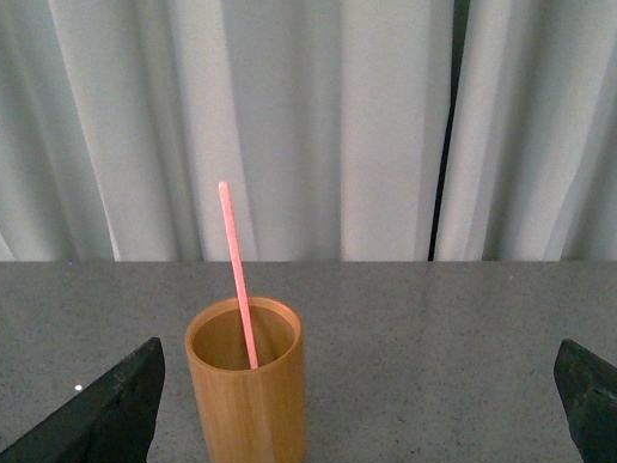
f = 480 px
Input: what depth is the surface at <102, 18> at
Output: Roughly 19.9 in.
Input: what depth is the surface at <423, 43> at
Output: Roughly 20.0 in.
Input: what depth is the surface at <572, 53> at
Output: Roughly 20.9 in.
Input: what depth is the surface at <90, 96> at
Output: Roughly 21.2 in.
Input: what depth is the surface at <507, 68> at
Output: Roughly 20.8 in.
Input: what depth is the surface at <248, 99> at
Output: Roughly 21.1 in.
